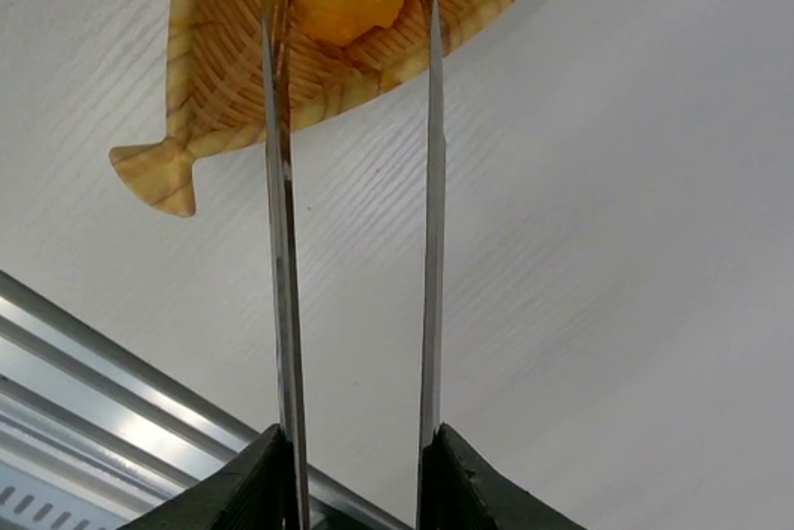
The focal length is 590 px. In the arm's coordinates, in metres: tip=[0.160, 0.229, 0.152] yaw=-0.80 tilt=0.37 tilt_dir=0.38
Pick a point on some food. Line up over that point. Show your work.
Food: pixel (333, 12)
Where the gripper would land: (316, 236)
Error right in the image: about 0.006 m
Error up in the image: about 0.090 m
Image right, in the arm's axes = (cos(yaw), sin(yaw)) = (cos(-0.80), sin(-0.80)) = (0.697, -0.717)
Image up, in the arm's axes = (-sin(yaw), cos(yaw)) = (0.717, 0.697)
Move = error right * image right + error up * image up = 0.006 * (0.697, -0.717) + 0.090 * (0.717, 0.697) = (0.069, 0.058) m
Target = tip + move = (0.160, 0.229) + (0.069, 0.058) = (0.229, 0.287) m
Length of the move = sqrt(0.069^2 + 0.058^2) = 0.090 m
Lined up already (within 0.02 m)? 0.090 >= 0.02, so no
